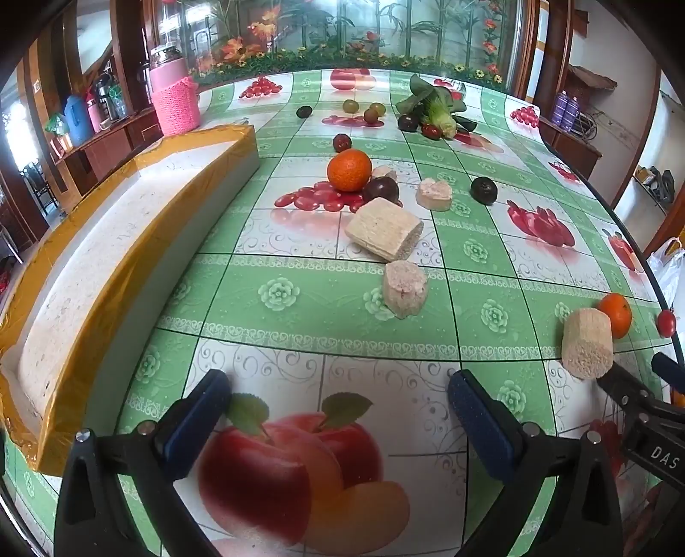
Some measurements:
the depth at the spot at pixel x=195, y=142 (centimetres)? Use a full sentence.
In camera coordinates, the spot at pixel x=195, y=142 has a depth of 20.9 cm.
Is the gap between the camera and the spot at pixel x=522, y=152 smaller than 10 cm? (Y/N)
N
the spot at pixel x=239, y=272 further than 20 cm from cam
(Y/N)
N
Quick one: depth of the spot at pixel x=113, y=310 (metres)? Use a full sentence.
The distance from the camera to the spot at pixel x=113, y=310 is 0.087 m.
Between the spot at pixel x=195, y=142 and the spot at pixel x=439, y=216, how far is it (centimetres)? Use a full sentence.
The spot at pixel x=439, y=216 and the spot at pixel x=195, y=142 are 24.5 cm apart.
